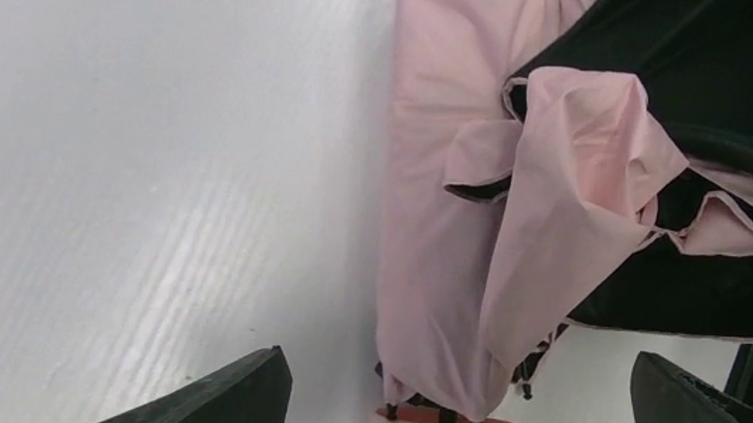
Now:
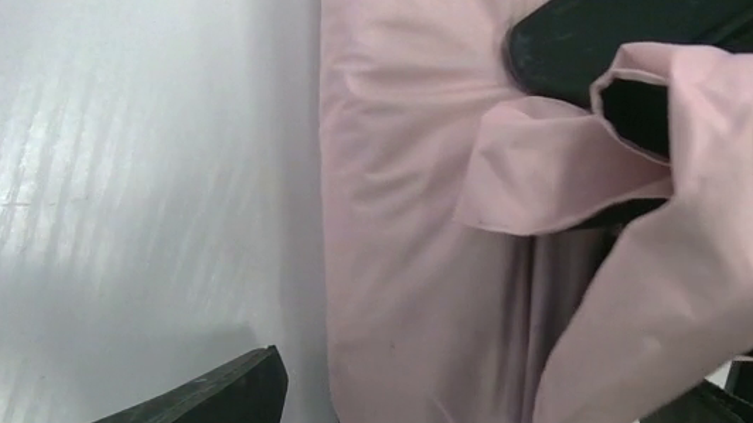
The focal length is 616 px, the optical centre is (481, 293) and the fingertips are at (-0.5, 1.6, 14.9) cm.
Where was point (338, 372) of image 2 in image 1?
[381, 307]
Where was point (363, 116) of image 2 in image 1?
[404, 133]
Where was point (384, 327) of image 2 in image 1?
[405, 270]
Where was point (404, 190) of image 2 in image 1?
[425, 180]
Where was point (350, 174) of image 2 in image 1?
[394, 169]
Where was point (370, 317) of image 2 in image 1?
[397, 264]
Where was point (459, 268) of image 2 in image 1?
[455, 232]
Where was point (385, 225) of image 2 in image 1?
[412, 203]
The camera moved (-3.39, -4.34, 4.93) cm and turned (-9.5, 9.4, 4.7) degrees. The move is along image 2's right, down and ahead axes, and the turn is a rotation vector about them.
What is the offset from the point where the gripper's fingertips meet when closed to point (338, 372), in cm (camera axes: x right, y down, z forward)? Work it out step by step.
Match in image 1: (381, 307)
Lens distortion: small
With the camera's turn undone = (381, 307) rotated by (9.5, -9.4, -4.7) degrees = (269, 216)
Parallax in y = 216 − 372 = -156 px
Pixels from centre = 216 − 293 = -77 px
Depth = (focal length × move down − pixels from centre × move ahead) / parallax = (616 × (-4.34) − (-77) × 4.93) / (-156) = (-2673.44 − (-379.61)) / (-156) = -2293.83 / (-156) = 14.7 cm
Right of the camera = (x − centre x) × depth / focal length = (338 − 481) × 14.7 / 616 = -3.4 cm
Down from the camera = (y − centre y) × depth / focal length = (372 − 293) × 14.7 / 616 = 1.9 cm
From the fingertips = (right, down, depth) − fingertips = (-3.4, 1.9, 14.7) − (-0.5, 1.6, 14.9) = (-2.9, 0.3, -0.2) cm
Is that point where the fingertips would close? maybe
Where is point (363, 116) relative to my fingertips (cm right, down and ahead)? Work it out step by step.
Match in image 1: (404, 133)
Lens distortion: small
With the camera's turn undone = (404, 133) rotated by (9.5, -9.4, -4.7) degrees = (271, 21)
Parallax in y = 21 − 116 = -95 px
Pixels from centre = 21 − 293 = -272 px
Depth = (focal length × move down − pixels from centre × move ahead) / parallax = (616 × (-4.34) − (-272) × 4.93) / (-95) = (-2673.44 − (-1340.96)) / (-95) = -1332.48 / (-95) = 14.0 cm
Right of the camera = (x − centre x) × depth / focal length = (363 − 481) × 14.0 / 616 = -2.7 cm
Down from the camera = (y − centre y) × depth / focal length = (116 − 293) × 14.0 / 616 = -4.0 cm
From the fingertips = (right, down, depth) − fingertips = (-2.7, -4.0, 14.0) − (-0.5, 1.6, 14.9) = (-2.2, -5.6, -0.9) cm
Is that point where the fingertips would close? no
